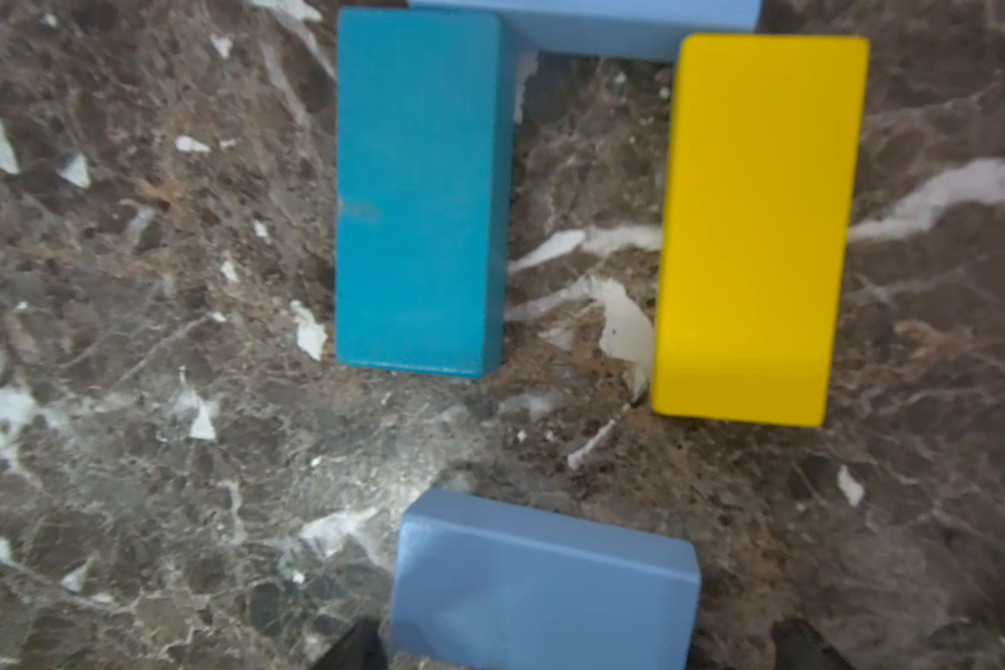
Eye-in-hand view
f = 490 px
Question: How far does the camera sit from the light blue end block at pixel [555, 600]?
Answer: Roughly 95mm.

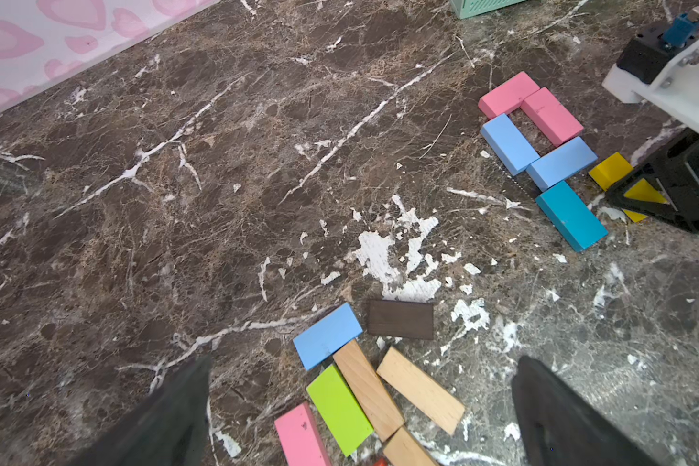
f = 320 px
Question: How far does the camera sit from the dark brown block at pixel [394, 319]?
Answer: Roughly 294mm.

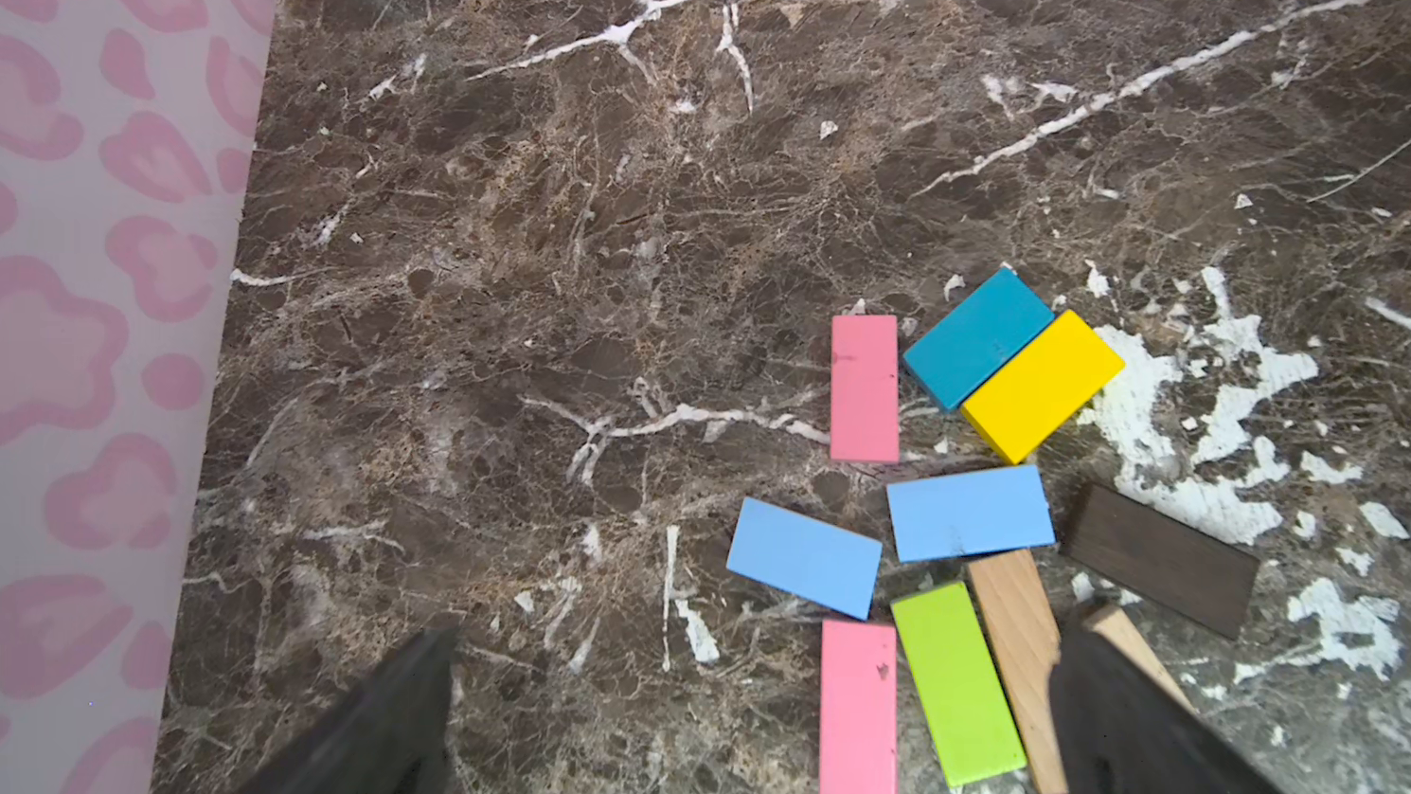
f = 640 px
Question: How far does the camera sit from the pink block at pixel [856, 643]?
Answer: Roughly 248mm.

